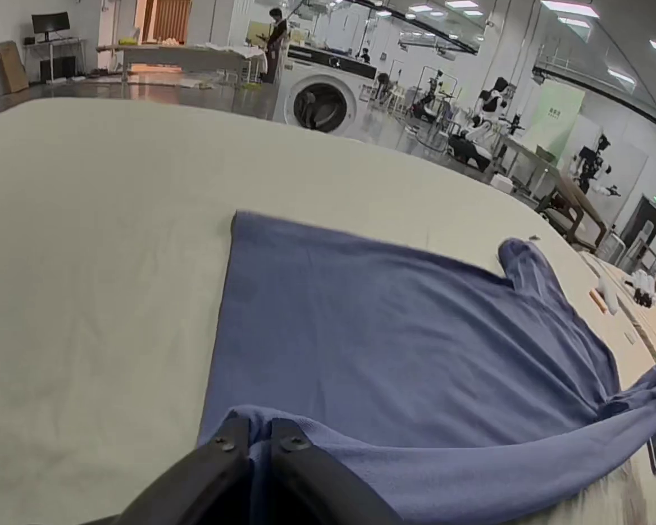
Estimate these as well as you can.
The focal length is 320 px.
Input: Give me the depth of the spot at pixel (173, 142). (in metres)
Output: about 0.572 metres
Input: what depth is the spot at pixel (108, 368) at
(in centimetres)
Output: about 19.6 centimetres
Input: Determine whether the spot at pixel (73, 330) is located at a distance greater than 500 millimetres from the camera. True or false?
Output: false
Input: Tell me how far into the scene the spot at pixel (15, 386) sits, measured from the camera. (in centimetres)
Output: about 14.5 centimetres
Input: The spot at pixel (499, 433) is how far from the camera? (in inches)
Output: about 10.9 inches
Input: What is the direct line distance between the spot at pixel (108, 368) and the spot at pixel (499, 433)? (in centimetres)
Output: about 37.6 centimetres
